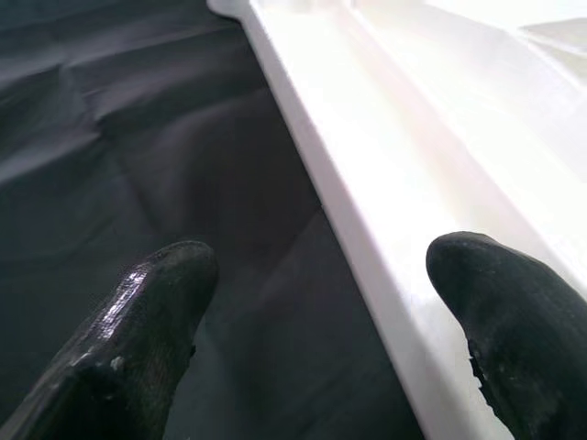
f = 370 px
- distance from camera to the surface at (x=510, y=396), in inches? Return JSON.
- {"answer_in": 2.6}
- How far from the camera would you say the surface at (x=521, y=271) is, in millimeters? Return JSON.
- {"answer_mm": 68}
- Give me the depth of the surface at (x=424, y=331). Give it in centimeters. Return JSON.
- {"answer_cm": 11.5}
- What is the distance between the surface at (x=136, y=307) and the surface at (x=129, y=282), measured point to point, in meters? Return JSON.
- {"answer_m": 0.008}
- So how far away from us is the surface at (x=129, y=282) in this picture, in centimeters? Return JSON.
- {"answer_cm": 7.2}
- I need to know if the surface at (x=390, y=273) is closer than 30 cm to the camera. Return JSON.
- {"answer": true}
